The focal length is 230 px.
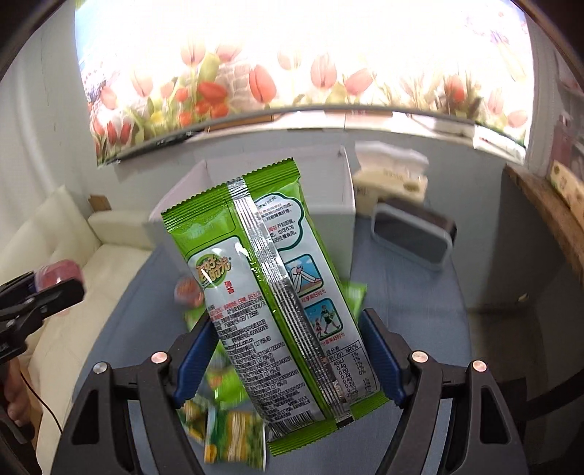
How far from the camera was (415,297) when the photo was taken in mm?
272

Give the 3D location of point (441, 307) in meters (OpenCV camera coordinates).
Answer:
(0.213, 0.076, 0.251)

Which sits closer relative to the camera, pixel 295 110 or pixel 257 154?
pixel 257 154

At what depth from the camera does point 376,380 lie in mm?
95

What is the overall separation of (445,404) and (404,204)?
0.29m

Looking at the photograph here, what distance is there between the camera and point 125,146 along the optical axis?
55.7cm

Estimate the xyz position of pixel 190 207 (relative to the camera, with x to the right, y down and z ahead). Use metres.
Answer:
(-0.050, -0.023, 0.106)

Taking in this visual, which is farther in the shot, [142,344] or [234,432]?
[142,344]

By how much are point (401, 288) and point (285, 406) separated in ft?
0.84

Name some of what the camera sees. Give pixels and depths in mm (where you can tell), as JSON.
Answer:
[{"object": "dark lidded container", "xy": [412, 234], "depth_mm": 297}, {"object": "white box", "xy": [347, 197]}, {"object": "green snack bag", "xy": [277, 292], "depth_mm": 96}, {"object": "tissue pack", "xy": [391, 172], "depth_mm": 352}]

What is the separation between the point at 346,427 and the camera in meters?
0.17

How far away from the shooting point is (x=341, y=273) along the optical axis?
304 mm

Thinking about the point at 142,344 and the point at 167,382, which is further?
the point at 142,344

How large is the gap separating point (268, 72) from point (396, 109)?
307 mm

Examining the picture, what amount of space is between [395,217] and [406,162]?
10.6cm

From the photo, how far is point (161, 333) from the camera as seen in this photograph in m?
0.28

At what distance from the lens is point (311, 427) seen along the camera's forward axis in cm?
9.0

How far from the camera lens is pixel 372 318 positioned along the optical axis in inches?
3.79
